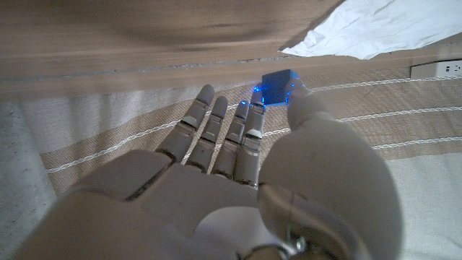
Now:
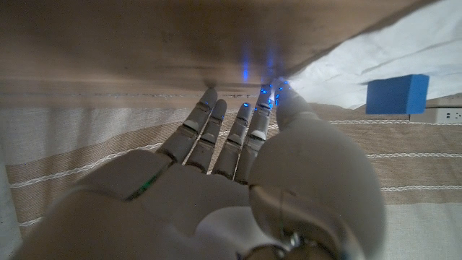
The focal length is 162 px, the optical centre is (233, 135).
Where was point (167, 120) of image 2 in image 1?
[179, 99]
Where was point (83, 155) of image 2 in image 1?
[106, 138]
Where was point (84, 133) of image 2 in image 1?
[105, 118]
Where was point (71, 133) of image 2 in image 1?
[93, 119]
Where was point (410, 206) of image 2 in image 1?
[409, 160]
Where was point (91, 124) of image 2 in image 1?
[109, 109]
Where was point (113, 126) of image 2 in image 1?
[130, 109]
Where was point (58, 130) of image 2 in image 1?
[80, 117]
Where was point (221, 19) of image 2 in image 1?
out of view
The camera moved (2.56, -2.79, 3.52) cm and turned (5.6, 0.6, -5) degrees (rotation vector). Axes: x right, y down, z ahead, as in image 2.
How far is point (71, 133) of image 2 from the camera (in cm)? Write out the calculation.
Match in image 1: (93, 119)
Lens distortion: small
With the camera's turn undone = (93, 119) rotated by (-5.6, -0.6, 5) degrees = (92, 123)
Shift in x = 92 - 71 = 21 px
Pixels from centre = 92 - 233 = -141 px
Depth = (focal length * move right - pixels from centre * move ahead) / shift = (162 * 2.56 - (-141) * 3.52) / 21 = (414.72 - (-496.32)) / 21 = 911.04 / 21 = 43.4 cm
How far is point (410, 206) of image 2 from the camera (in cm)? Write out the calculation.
Match in image 1: (409, 160)
Lens distortion: small, but non-square pixels can throw off triangulation
Estimated depth ≈ 56.0 cm
